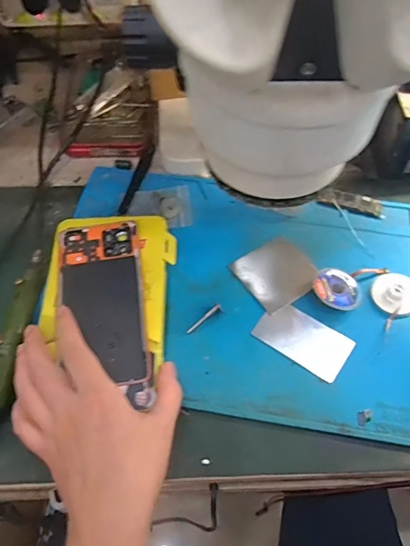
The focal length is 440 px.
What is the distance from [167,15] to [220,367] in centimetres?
27.7

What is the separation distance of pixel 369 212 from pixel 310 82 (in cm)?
29.0

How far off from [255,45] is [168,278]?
10.96 inches

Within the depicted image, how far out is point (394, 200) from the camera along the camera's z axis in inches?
18.45

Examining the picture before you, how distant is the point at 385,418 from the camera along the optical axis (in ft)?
1.135

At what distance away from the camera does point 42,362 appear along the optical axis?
0.331 meters

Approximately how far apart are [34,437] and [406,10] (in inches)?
12.82

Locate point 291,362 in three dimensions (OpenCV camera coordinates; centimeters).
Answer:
(7.5, 7.8, 37.6)

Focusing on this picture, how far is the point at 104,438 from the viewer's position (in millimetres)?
281

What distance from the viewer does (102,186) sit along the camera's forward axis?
481mm

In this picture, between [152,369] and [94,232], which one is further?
[94,232]

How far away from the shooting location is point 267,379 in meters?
0.369

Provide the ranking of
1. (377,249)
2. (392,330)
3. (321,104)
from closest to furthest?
(321,104) → (392,330) → (377,249)

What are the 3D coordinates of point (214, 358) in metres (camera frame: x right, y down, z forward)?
(0.008, 0.074, 0.376)

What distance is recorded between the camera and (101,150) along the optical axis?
1.663 ft

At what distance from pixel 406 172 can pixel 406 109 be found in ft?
0.219

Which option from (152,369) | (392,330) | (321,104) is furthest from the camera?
(392,330)

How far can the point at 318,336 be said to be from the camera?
1.272 feet

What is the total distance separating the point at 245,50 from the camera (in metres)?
0.153

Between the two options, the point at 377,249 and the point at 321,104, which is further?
the point at 377,249

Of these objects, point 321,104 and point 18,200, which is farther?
point 18,200

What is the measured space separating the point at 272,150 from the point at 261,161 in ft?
0.040

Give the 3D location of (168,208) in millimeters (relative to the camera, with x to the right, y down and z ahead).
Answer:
(-37, -65, 451)
